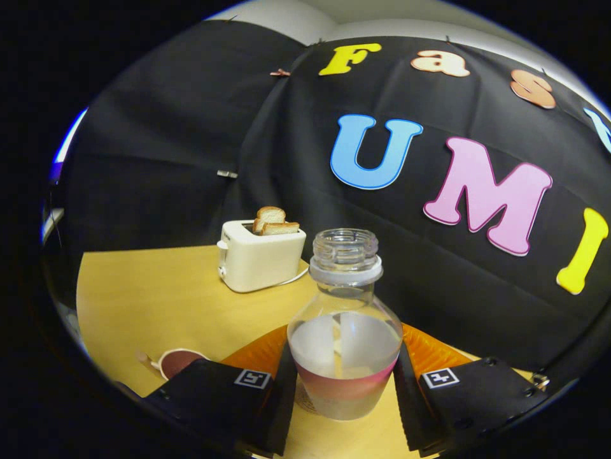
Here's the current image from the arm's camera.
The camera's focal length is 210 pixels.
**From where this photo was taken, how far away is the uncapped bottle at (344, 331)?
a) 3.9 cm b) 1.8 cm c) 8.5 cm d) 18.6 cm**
c

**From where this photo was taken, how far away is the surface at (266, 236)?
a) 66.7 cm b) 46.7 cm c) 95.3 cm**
b

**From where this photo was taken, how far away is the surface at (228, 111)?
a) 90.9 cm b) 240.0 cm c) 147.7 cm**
a

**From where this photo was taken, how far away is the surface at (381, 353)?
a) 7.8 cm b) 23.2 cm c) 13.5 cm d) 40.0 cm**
a

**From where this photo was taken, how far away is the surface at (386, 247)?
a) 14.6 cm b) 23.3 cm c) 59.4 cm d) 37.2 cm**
c

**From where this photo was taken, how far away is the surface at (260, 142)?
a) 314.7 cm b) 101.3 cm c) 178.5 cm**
b

